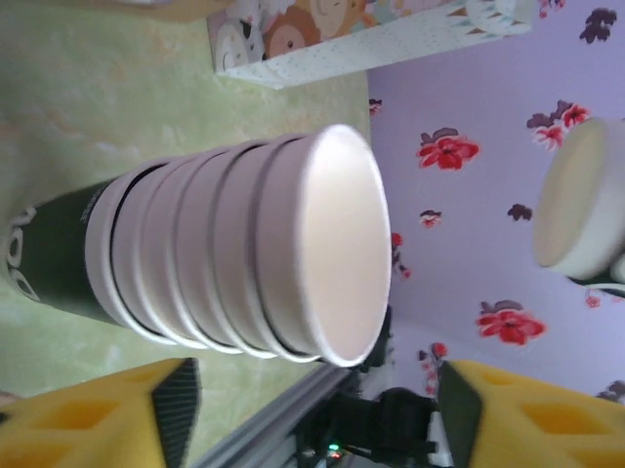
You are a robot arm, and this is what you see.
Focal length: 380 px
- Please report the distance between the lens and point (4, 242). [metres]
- ~0.205 m.
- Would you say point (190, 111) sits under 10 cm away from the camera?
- No.
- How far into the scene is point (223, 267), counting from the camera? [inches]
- ~4.5 in.
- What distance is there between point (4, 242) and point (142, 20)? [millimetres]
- ~193 mm.
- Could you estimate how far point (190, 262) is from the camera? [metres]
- ~0.122 m.
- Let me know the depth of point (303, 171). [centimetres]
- ~10.7 cm.
